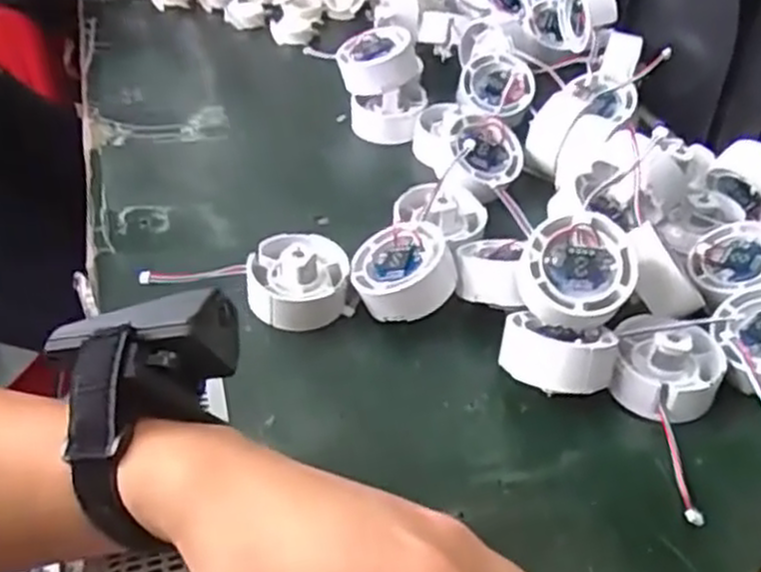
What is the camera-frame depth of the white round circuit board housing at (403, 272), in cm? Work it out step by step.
Edge pixels: (349, 274), (457, 274)
Physical size parallel to the image plane ≈ 5.9 cm
Size in pixels = 457 - 349 = 108 px
Focal length ≈ 800 px
Distance from the camera = focal length · physical size / size in pixels = 800 · 5.9 / 108 = 43.7 cm
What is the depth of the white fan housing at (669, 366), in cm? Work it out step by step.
Edge pixels: (614, 368), (727, 368)
Physical size parallel to the image plane ≈ 5.6 cm
Size in pixels = 727 - 614 = 113 px
Distance from the camera = focal length · physical size / size in pixels = 800 · 5.6 / 113 = 39.6 cm
